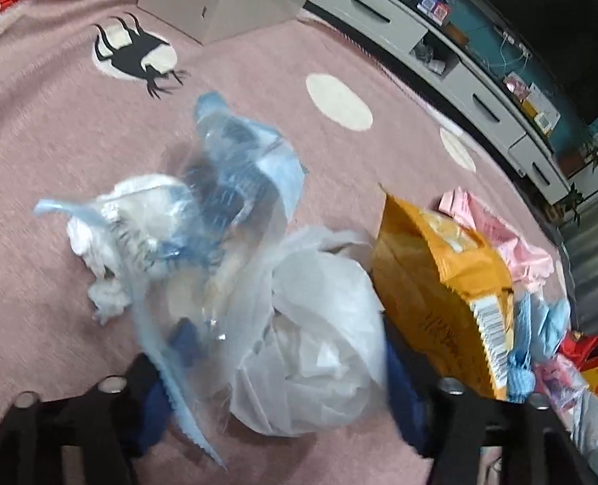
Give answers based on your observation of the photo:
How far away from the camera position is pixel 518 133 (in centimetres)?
148.9

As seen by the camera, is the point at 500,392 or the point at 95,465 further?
the point at 500,392

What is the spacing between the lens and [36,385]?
0.084 m

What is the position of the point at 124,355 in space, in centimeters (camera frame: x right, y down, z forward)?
(-6.9, 4.6, 10.9)

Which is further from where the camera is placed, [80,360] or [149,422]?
[80,360]

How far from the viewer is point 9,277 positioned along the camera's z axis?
0.307 feet

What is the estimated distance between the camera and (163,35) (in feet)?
0.670

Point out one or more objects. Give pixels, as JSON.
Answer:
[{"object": "clear blue-edged wrapper", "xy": [236, 179]}]

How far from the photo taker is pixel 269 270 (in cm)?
10.2

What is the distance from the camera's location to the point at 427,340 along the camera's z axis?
0.135 metres

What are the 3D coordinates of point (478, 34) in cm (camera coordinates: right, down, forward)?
(105.6, -119.6, 134.6)

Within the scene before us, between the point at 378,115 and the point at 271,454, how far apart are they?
29.0 centimetres

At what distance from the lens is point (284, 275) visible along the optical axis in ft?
0.338

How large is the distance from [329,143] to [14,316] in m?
0.222

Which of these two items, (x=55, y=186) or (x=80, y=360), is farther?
(x=55, y=186)

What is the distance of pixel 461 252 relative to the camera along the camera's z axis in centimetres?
13.5

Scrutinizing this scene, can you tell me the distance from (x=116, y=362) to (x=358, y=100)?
0.945ft

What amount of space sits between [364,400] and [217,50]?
10.33 inches
